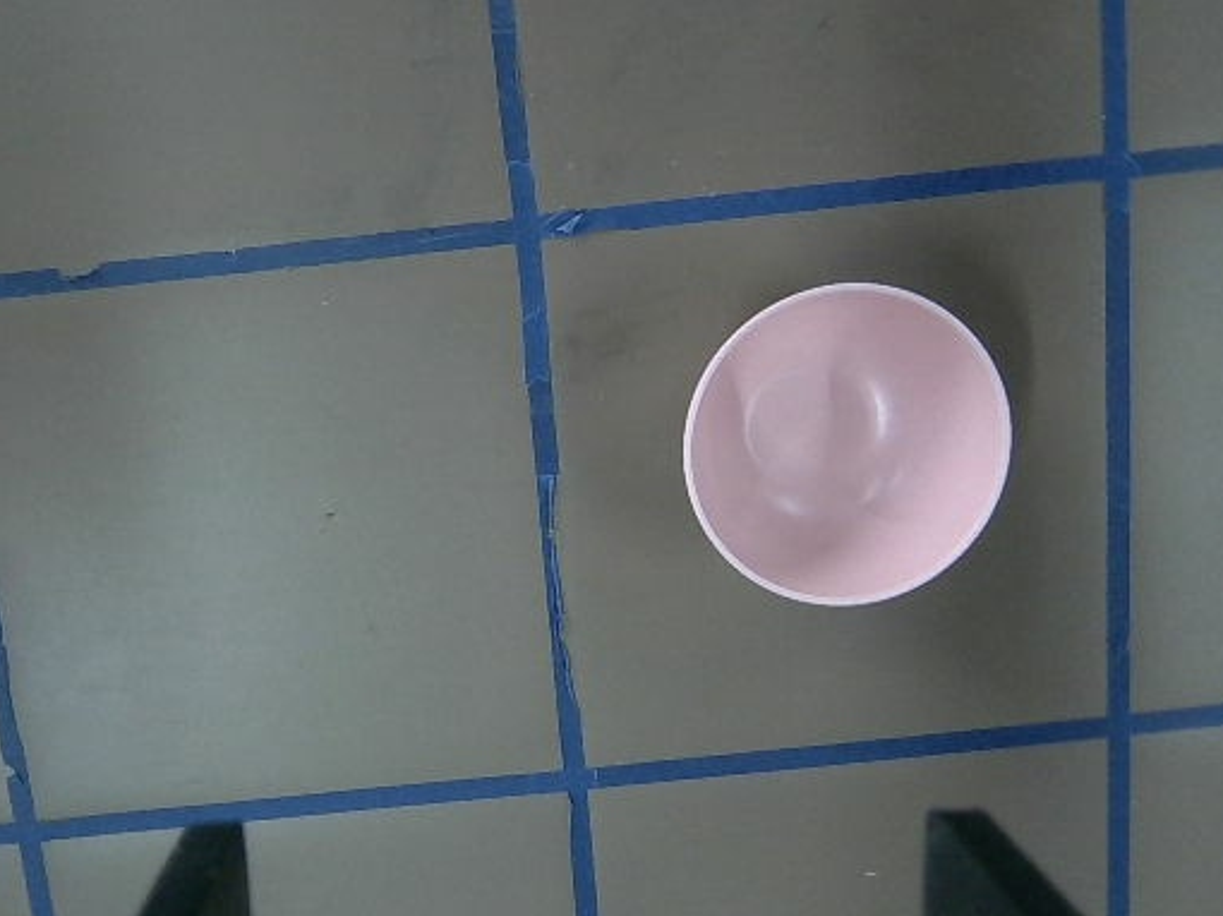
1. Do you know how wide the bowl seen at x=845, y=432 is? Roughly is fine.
12cm.
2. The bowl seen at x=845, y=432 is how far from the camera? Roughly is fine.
45cm.
